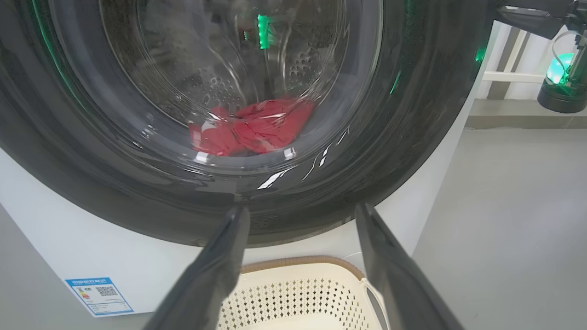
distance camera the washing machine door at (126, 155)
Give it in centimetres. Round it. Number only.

31

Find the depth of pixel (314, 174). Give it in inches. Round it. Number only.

13

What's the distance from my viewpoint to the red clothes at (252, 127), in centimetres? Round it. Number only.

39

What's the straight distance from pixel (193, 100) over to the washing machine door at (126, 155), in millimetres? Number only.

118

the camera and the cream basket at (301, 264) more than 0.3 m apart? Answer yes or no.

Yes.

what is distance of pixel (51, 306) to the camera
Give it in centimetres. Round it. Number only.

53

